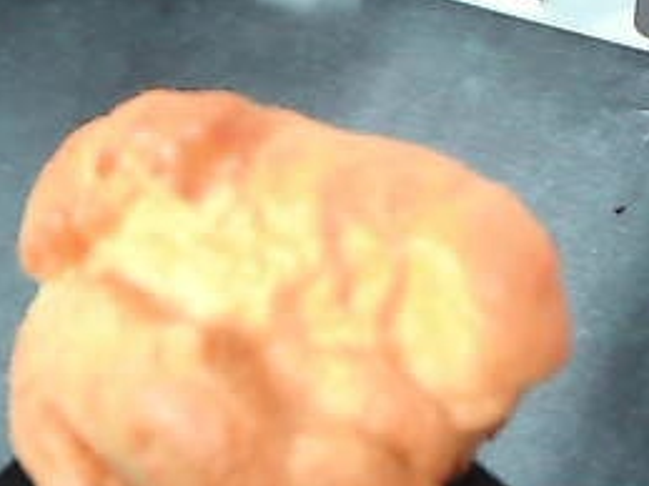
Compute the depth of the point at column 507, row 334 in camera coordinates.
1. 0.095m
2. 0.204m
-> 1.
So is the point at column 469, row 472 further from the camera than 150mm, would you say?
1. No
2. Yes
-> 1.
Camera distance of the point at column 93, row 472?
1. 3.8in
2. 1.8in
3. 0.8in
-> 1.
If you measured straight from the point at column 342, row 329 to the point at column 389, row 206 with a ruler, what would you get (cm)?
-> 1.2cm
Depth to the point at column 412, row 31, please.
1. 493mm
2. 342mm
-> 2.
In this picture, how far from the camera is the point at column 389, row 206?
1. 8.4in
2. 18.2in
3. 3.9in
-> 3.
